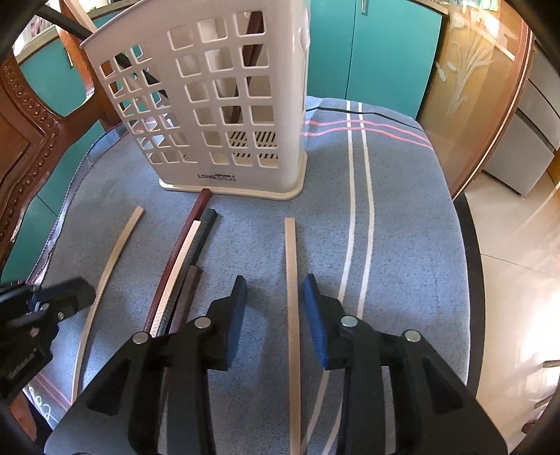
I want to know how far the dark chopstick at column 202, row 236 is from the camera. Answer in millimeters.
Close to 148 mm.

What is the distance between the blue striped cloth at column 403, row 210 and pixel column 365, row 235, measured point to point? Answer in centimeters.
The distance is about 3.9 cm.

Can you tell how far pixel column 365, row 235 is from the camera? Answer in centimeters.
About 13.8 cm from the camera.

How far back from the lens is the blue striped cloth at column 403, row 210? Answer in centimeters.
I'd say 14.1 cm.

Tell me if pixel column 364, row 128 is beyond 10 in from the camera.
No.

